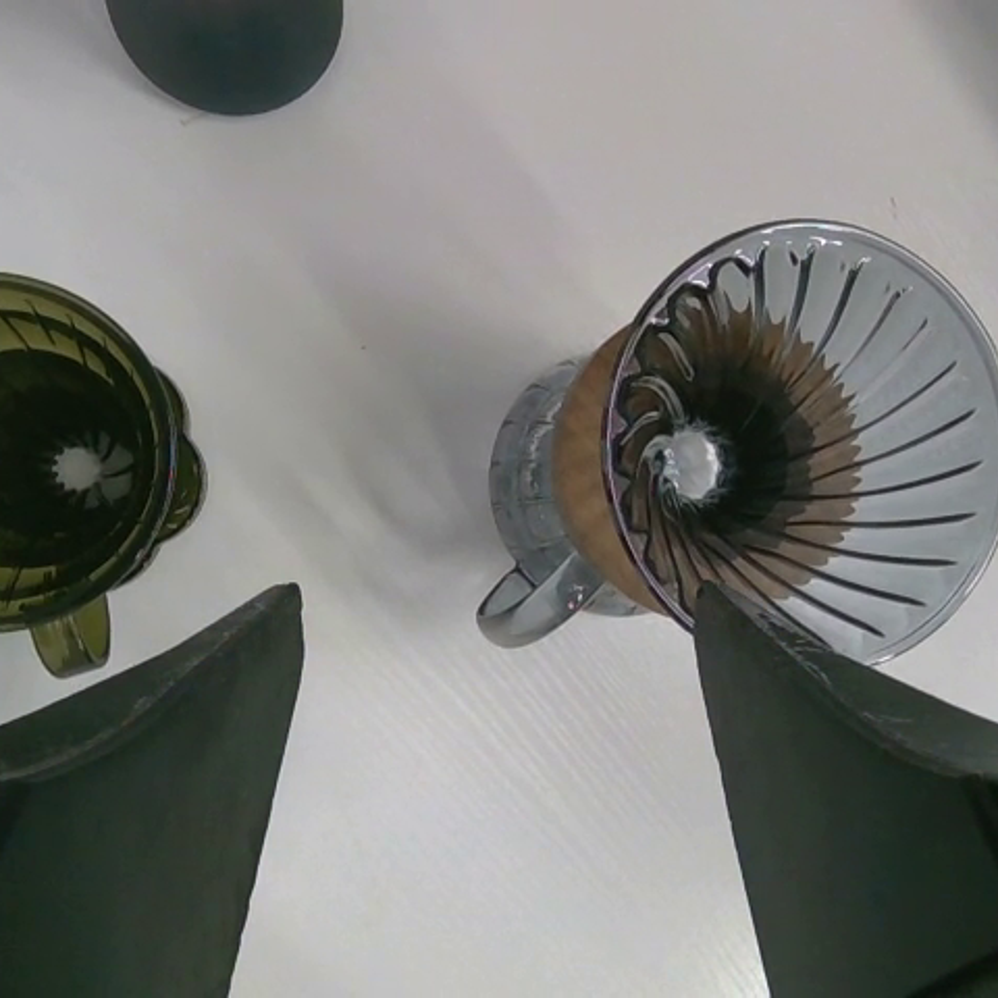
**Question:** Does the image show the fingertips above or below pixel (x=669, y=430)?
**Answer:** below

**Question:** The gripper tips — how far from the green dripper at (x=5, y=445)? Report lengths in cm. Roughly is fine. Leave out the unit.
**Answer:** 23

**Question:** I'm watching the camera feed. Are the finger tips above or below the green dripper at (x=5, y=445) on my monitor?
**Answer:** below

